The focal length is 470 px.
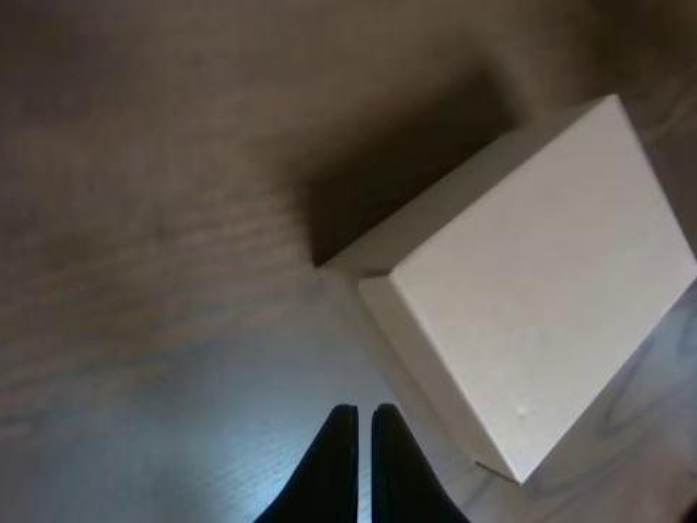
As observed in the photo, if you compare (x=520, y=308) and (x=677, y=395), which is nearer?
(x=520, y=308)

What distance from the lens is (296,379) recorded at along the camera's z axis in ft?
0.985

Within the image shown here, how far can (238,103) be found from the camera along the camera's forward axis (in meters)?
0.288

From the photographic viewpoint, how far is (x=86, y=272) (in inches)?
9.97

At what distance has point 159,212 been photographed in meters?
0.268

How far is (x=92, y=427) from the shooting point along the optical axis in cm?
25.3

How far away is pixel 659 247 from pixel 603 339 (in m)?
0.079

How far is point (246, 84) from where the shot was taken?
0.290 meters

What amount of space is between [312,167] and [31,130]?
0.502 ft

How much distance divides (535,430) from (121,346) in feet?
0.739

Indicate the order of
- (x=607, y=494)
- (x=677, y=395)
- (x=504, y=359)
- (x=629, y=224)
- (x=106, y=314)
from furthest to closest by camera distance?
(x=677, y=395), (x=607, y=494), (x=629, y=224), (x=106, y=314), (x=504, y=359)

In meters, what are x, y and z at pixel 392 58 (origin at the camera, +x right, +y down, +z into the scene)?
(0.032, -0.144, 0.333)

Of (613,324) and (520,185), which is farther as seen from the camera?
(613,324)

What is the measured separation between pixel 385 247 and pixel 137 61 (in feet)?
0.566

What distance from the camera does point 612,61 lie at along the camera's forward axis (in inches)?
16.98

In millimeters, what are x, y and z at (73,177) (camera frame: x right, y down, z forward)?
(-145, -44, 251)

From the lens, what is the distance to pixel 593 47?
0.421 m

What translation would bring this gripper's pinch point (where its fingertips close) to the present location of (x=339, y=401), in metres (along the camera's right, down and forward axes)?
(-0.008, 0.059, 0.217)

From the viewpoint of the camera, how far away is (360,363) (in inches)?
12.56

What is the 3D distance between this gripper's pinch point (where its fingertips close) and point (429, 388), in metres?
0.169

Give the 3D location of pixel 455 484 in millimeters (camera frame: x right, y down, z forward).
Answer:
(80, 168, 351)

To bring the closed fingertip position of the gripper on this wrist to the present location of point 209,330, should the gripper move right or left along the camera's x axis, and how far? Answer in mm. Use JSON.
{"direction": "left", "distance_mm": 83}

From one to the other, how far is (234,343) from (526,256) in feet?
0.572

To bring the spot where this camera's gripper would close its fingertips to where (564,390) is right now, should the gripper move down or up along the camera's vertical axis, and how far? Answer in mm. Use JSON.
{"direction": "down", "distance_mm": 36}

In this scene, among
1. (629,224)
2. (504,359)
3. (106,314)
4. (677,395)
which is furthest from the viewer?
(677,395)

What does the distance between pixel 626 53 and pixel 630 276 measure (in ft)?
0.921
